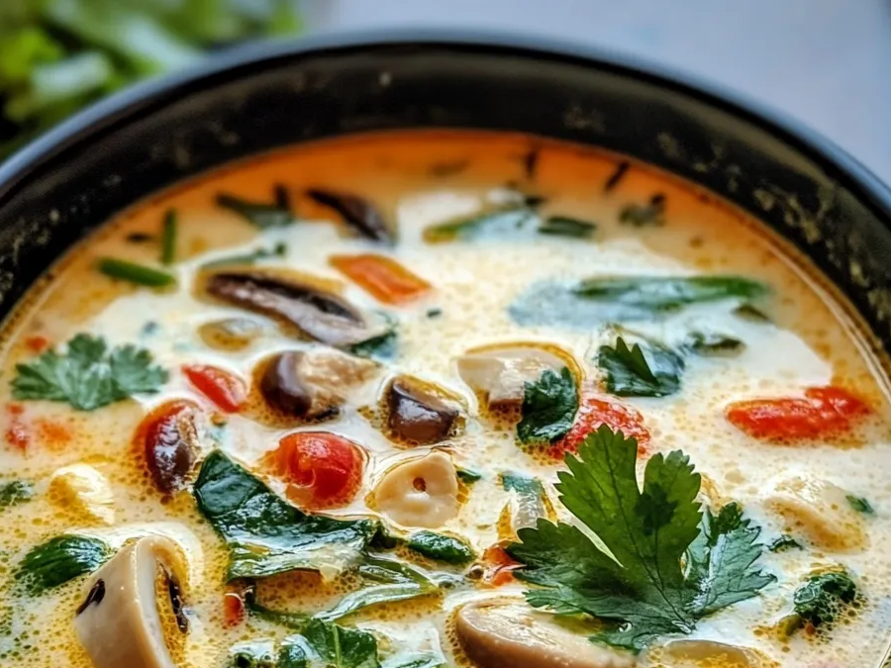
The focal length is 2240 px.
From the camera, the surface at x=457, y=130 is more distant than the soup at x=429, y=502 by 7.9 cm.
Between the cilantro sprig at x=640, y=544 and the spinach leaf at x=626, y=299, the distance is 7.8 cm.
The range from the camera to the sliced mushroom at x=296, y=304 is 39.5 cm.
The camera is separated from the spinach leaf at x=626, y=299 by 39.9 cm.
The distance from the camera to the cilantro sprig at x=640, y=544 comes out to 33.4 cm.
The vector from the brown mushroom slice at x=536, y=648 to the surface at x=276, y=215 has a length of 12.8 cm.
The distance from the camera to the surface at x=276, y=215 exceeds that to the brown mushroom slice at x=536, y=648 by 9.4 cm.
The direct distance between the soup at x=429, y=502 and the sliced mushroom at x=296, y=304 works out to 5.8 cm.
